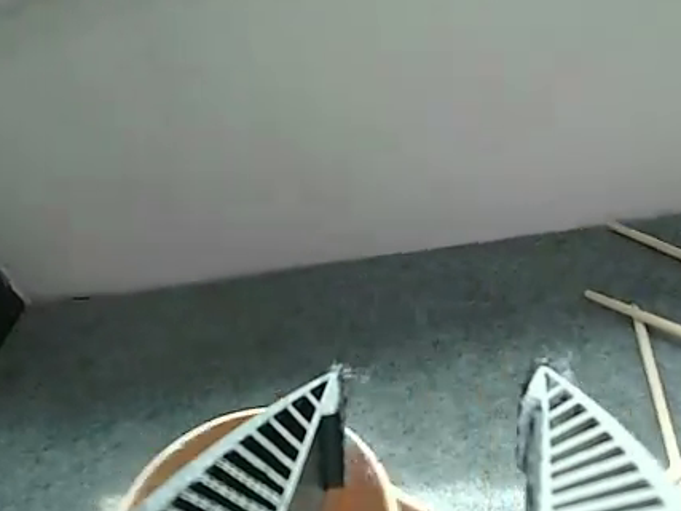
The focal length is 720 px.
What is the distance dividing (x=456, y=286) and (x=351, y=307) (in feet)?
0.252

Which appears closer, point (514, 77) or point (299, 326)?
point (514, 77)

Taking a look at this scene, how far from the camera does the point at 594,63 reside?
0.418 metres

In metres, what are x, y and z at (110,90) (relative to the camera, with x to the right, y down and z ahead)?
(-0.149, -0.107, 0.483)

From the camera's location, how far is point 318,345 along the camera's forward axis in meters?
0.495

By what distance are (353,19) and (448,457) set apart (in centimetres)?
25.5

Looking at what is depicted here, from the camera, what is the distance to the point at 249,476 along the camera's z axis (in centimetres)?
10.7

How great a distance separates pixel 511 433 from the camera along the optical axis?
0.388 metres

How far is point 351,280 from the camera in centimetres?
53.9

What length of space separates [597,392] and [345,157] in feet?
0.720

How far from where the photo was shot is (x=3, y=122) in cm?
51.3

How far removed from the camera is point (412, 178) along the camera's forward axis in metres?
0.486

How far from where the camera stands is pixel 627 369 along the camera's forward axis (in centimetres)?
39.7

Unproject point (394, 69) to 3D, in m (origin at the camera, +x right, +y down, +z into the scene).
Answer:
(0.033, -0.113, 0.440)

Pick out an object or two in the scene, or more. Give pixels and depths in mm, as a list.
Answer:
- pale wall (377, 107): 458 mm

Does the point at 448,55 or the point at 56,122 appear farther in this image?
the point at 56,122

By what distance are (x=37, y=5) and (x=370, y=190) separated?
0.233 meters
